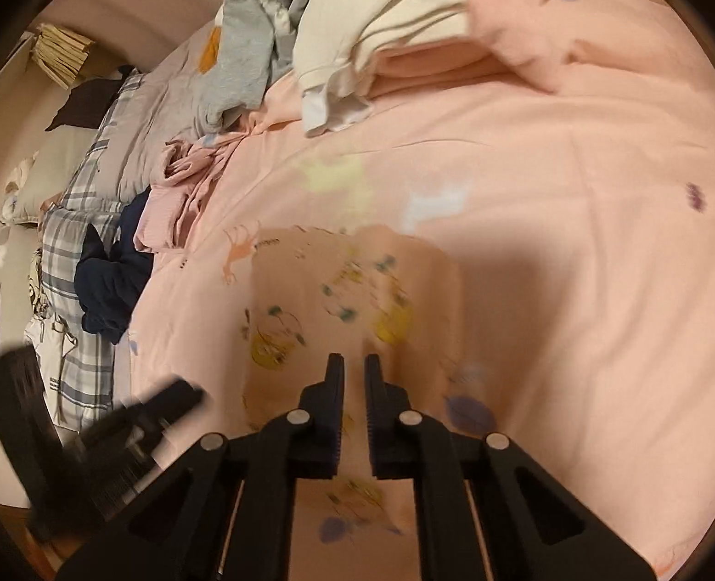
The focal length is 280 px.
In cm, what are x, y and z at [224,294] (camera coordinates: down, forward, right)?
(0.4, 28.4, -14.4)

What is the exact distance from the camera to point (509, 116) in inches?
6.82

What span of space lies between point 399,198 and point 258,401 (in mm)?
177

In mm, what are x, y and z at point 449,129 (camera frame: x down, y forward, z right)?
(-133, 198, 76)

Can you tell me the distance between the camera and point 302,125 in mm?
291

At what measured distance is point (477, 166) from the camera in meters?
0.185

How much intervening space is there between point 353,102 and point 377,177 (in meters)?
0.108

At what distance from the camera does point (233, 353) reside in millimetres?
260

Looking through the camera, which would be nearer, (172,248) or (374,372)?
(374,372)

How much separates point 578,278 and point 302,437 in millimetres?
179

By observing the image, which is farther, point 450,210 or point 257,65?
point 257,65

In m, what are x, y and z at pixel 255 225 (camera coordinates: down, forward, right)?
(-0.069, 0.282, -0.108)

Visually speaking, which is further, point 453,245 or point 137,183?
point 137,183

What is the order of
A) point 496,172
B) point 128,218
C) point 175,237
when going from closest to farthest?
point 496,172 < point 175,237 < point 128,218

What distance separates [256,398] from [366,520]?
0.437 feet

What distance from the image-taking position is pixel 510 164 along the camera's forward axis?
0.567 feet

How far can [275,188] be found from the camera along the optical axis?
0.279 metres

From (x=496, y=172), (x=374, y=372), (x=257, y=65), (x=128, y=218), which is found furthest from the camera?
(x=128, y=218)

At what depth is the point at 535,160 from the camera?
0.537 ft

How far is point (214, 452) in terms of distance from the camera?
60 millimetres

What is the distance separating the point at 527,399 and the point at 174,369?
40.7 centimetres

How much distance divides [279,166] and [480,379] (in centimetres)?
27.8

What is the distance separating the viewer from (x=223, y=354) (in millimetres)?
269
